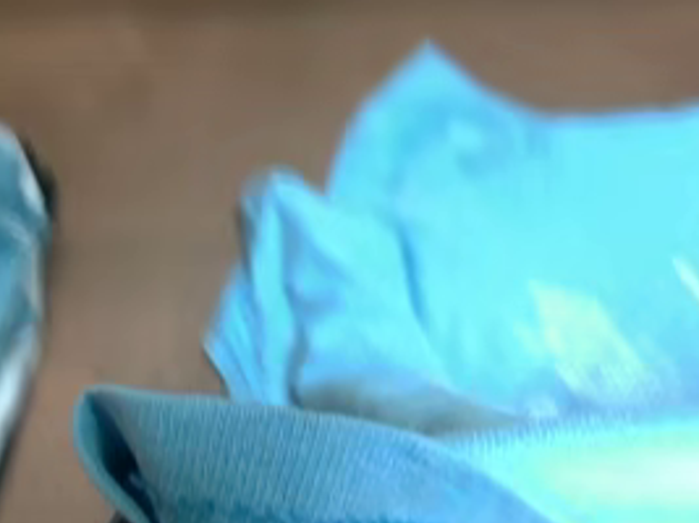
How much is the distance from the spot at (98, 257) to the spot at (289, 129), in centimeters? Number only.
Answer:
15.2
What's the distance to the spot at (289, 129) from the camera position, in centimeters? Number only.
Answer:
56.8
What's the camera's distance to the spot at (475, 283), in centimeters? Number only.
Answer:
52.6
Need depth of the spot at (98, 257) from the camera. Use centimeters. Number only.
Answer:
52.8
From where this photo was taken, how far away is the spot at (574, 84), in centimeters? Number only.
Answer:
59.7
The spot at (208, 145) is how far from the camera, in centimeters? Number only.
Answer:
55.9
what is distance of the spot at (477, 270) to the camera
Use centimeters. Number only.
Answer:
53.0
